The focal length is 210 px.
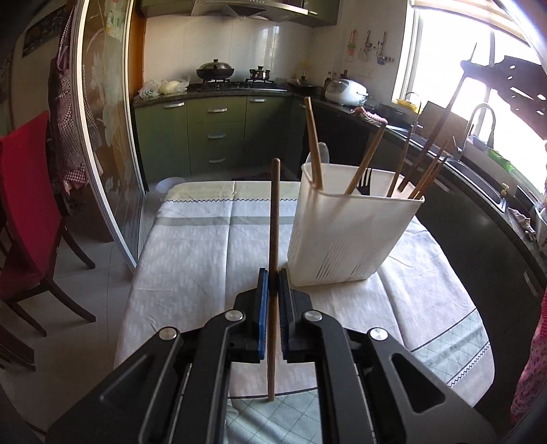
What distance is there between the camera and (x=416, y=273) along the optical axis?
0.316 m

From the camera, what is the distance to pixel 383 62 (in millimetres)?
1155

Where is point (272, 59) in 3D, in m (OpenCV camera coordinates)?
(0.011, -1.708, 1.694)

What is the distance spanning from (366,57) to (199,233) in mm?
1975

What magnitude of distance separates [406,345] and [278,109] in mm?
1789

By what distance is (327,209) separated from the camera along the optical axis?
18.7 centimetres

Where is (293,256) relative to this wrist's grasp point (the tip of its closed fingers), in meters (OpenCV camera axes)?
(0.028, 0.006, 0.133)

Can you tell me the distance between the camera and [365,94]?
130.1 centimetres

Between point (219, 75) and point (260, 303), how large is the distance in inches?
72.85

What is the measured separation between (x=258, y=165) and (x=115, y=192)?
132.8 cm

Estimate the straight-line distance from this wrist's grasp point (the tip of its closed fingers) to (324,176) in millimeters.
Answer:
144

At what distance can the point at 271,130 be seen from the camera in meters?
1.713

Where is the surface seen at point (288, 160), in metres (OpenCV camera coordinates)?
(0.154, -0.600, 1.913)

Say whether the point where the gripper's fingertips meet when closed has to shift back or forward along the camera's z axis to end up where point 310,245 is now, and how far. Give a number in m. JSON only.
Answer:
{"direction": "forward", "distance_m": 0.092}

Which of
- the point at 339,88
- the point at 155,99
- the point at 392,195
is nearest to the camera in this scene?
the point at 392,195

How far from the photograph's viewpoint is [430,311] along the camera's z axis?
254 millimetres

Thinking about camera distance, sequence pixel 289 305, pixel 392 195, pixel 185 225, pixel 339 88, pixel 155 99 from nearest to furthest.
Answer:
1. pixel 289 305
2. pixel 392 195
3. pixel 185 225
4. pixel 155 99
5. pixel 339 88

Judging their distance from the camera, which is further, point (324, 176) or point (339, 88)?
point (339, 88)

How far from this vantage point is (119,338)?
0.617 feet

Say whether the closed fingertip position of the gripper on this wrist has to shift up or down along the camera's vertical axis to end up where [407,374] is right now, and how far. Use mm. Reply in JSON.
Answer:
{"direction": "down", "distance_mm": 18}

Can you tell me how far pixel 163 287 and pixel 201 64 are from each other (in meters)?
2.056

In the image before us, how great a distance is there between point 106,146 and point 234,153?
1142mm

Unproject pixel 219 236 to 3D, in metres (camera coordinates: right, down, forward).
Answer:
(-0.087, 0.021, 0.343)

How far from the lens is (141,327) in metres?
0.206

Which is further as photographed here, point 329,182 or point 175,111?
point 175,111

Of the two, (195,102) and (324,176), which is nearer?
(324,176)

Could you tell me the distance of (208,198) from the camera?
1.375 ft
